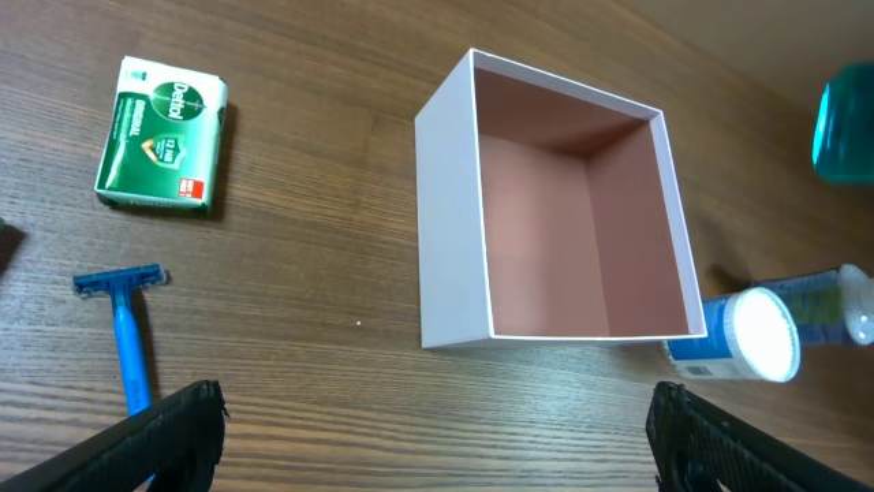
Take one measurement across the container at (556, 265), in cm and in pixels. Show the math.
Physical span ≈ 20.8 cm
Opposite edges: (418, 201), (677, 191)
Span in pixels = √((677 − 418)² + (201 − 191)²) = 259 px
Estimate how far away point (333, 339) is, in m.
0.29
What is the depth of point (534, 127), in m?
0.39
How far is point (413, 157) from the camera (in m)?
0.36
